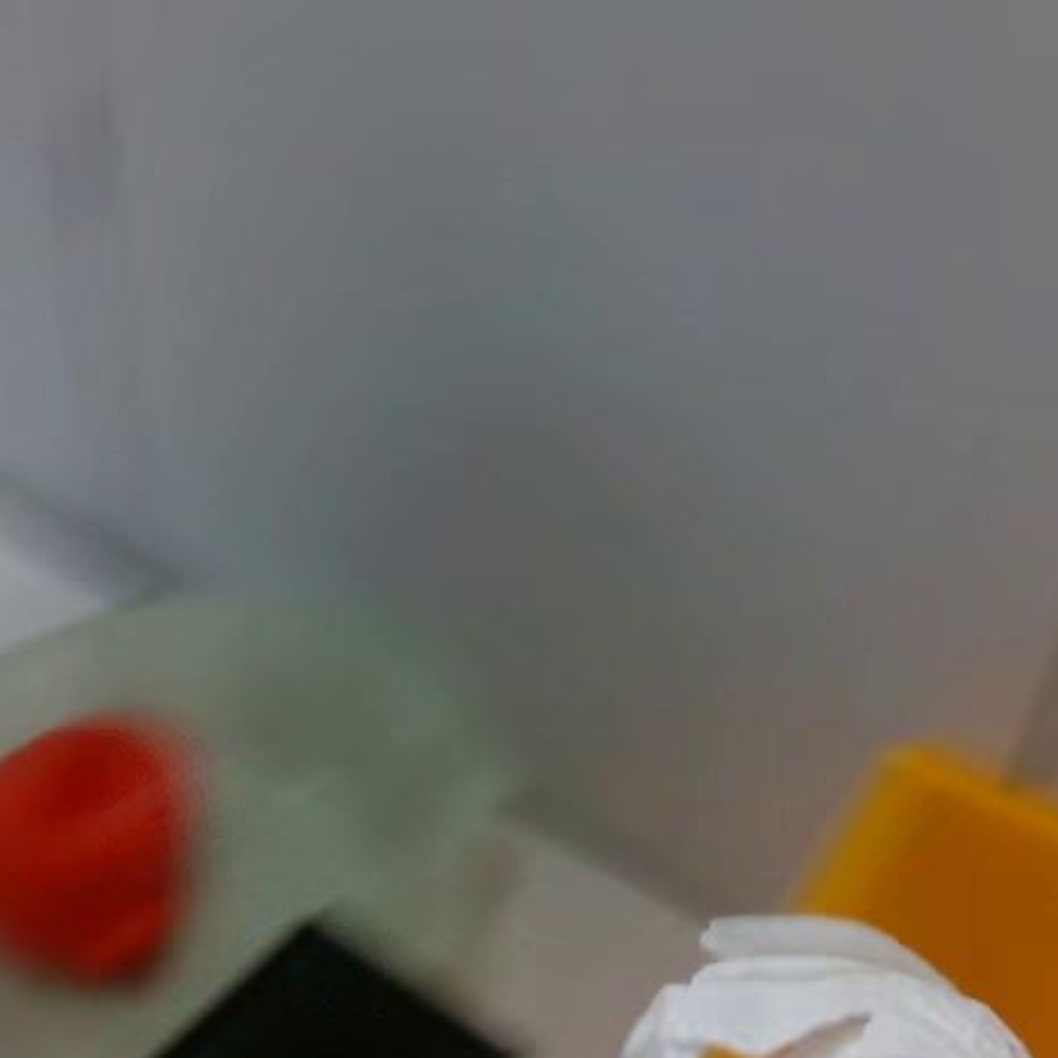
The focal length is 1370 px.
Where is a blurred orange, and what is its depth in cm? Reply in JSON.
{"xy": [64, 843], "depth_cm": 43.6}
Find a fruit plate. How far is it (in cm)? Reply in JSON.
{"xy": [378, 727], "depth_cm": 53.1}
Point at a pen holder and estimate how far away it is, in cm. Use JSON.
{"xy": [321, 1022], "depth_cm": 32.5}
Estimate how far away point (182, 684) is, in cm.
53.5
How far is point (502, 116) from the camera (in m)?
0.389
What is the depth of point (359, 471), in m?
0.501
